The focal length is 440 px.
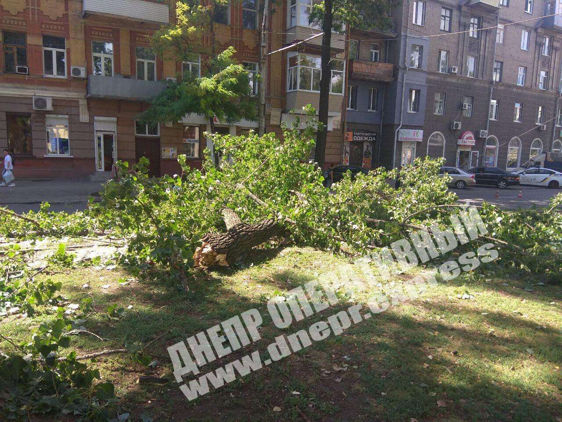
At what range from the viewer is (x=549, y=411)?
9.85ft

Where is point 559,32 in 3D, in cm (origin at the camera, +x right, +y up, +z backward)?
(2433, 1559, -3800)

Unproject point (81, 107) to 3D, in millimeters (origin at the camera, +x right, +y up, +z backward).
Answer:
(-9466, 4895, -20688)

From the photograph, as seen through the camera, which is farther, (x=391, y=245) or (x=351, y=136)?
(x=351, y=136)

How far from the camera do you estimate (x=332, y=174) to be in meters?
19.1

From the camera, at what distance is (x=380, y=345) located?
154 inches

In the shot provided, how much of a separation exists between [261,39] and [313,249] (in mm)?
14051

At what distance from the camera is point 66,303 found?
15.8 ft

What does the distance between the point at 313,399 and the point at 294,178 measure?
5592 mm

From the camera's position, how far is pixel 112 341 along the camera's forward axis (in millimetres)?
3857

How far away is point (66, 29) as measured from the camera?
20094 millimetres

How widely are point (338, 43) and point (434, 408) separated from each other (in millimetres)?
24680

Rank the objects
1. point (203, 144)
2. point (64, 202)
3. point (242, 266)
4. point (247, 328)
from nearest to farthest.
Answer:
1. point (247, 328)
2. point (242, 266)
3. point (64, 202)
4. point (203, 144)

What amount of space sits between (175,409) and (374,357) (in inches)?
66.0

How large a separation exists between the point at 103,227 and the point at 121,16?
18.1m

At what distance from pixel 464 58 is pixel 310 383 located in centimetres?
3464

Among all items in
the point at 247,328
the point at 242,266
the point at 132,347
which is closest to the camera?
the point at 132,347

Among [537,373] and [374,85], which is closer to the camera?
[537,373]

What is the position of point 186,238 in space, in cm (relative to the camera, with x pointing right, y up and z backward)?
(-130, -38, -601)

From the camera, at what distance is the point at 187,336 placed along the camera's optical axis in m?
4.03

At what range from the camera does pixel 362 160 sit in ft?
98.9

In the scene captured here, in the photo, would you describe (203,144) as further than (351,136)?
No

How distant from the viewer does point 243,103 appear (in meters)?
19.1
